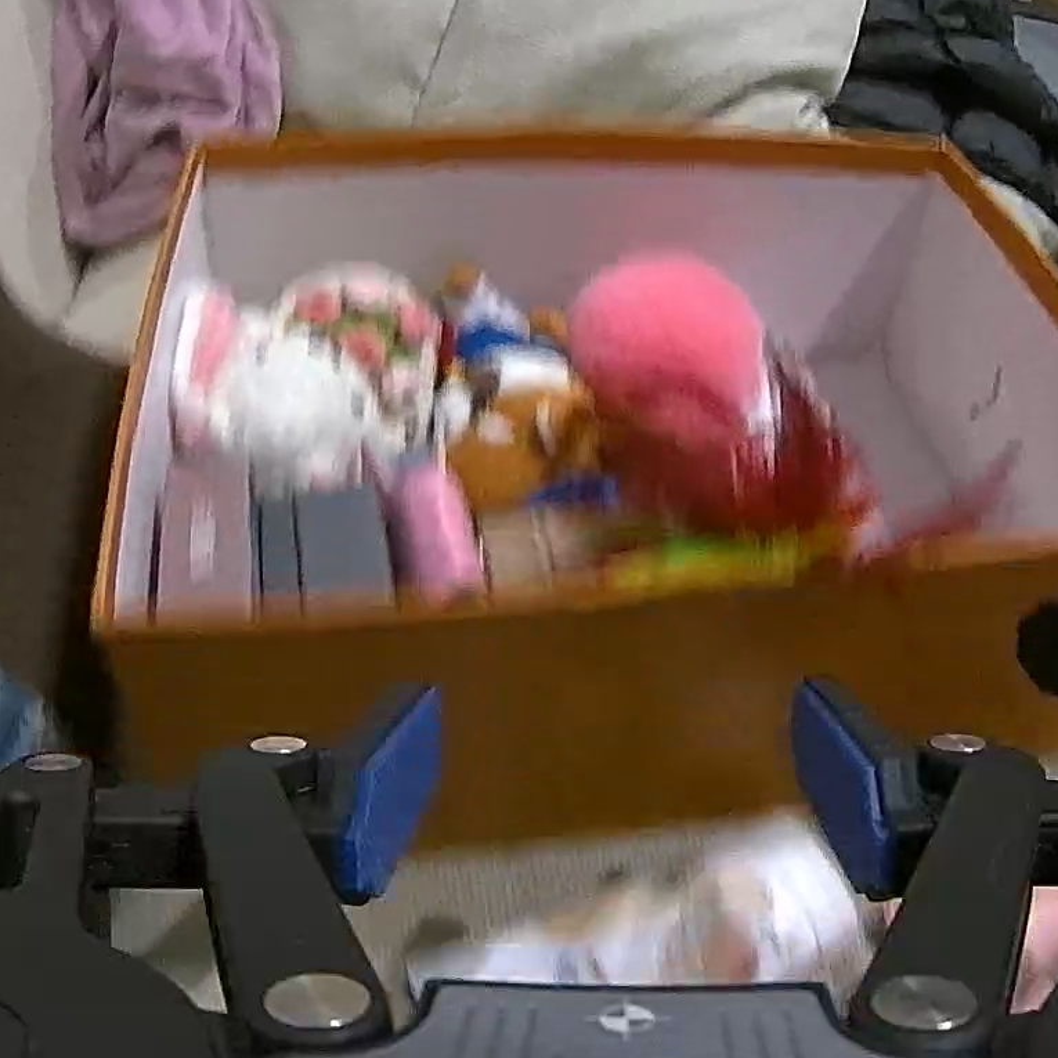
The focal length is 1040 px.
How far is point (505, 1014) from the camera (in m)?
0.06
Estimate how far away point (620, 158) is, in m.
0.38
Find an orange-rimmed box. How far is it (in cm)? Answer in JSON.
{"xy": [591, 707], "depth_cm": 23.8}
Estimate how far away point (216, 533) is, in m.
0.24
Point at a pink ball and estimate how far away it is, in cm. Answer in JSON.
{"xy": [653, 327], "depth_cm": 36.4}
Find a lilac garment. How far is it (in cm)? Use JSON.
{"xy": [161, 39], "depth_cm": 46.2}
